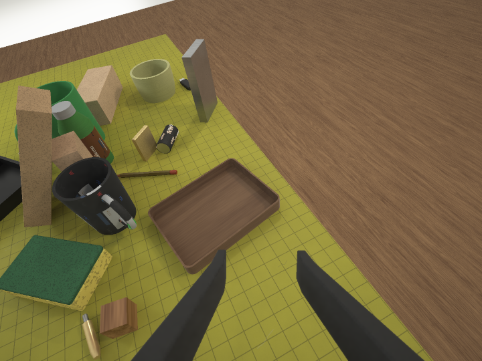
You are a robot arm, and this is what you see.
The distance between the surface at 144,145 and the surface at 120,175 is 0.064 m.
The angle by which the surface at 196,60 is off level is 90°.
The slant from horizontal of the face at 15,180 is 0°.
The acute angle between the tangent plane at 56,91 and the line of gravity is 0°.
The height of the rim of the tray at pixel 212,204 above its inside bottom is 0.018 m.
